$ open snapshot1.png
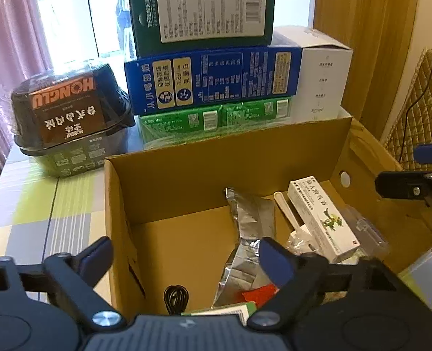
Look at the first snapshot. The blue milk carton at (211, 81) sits 15.0 inches from the camera.
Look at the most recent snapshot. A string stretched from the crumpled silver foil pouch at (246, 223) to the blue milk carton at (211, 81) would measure 8.3 inches.
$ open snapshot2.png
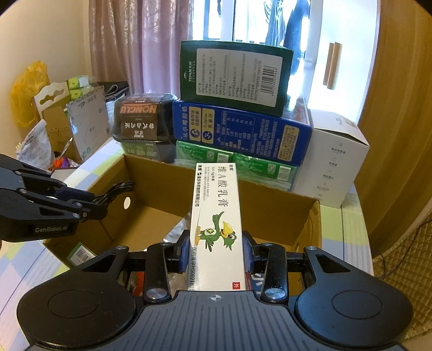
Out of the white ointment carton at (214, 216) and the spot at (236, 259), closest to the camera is the spot at (236, 259).
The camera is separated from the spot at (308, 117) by 14.3 inches.
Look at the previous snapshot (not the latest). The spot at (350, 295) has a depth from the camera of 2.6 inches.
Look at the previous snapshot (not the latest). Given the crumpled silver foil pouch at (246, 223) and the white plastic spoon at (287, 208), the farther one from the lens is the white plastic spoon.
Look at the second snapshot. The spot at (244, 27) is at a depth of 51.5 inches.
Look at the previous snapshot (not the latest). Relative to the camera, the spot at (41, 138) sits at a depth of 13.1 inches.
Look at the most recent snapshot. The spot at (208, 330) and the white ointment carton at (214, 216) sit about 4.0 inches from each other.
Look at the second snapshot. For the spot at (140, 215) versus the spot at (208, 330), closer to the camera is the spot at (208, 330).
